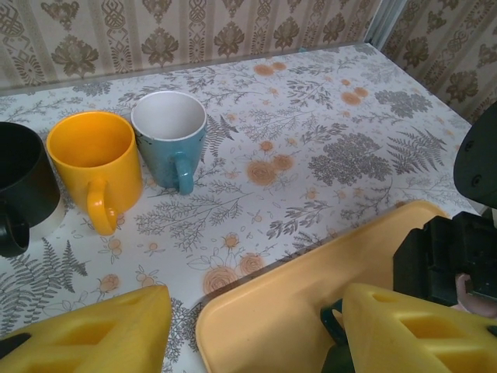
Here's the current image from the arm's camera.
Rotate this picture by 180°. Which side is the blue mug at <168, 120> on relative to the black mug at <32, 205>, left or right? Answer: Left
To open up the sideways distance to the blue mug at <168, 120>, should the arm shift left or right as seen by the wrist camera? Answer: Right
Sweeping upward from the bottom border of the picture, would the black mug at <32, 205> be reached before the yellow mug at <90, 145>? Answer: Yes
